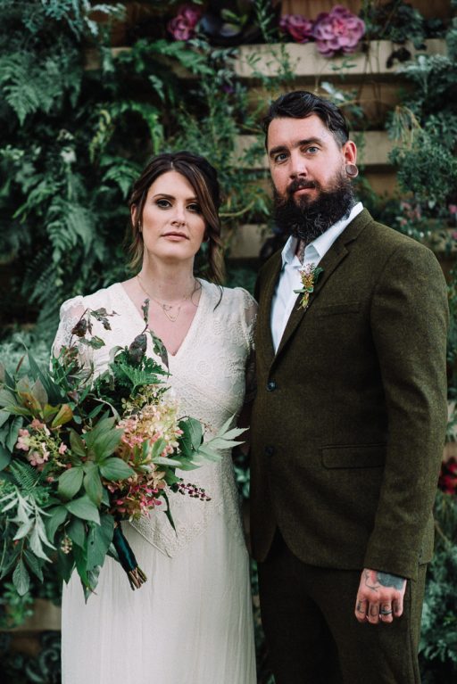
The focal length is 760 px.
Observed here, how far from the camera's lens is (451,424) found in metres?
3.56

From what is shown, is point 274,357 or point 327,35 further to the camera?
point 327,35

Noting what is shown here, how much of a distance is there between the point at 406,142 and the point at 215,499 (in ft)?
6.80

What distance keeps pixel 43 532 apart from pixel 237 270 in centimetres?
210

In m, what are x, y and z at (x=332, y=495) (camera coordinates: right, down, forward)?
(0.31, 0.45, 2.24)

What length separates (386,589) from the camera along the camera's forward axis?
81.2 inches

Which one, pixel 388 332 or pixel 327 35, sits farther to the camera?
pixel 327 35

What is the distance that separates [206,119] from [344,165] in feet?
4.45

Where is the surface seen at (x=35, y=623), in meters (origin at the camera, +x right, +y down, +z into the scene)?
(-0.99, 1.45, 3.89)

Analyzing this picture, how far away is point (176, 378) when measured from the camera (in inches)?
99.2

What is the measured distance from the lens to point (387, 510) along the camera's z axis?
2082 millimetres

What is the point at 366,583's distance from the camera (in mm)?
2107

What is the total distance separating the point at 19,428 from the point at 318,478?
87cm

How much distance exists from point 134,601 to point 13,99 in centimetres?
239

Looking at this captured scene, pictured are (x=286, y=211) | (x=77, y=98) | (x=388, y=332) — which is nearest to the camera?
(x=388, y=332)

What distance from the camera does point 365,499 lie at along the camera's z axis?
221cm

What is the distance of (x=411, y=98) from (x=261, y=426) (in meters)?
2.25

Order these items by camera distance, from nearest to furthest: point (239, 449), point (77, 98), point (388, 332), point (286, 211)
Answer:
point (388, 332) → point (286, 211) → point (239, 449) → point (77, 98)

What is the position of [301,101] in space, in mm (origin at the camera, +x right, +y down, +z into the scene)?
(240, -796, 2498)

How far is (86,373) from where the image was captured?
2193mm

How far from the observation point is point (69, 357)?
7.20ft

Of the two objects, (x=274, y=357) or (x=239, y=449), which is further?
(x=239, y=449)

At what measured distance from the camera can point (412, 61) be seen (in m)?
3.83
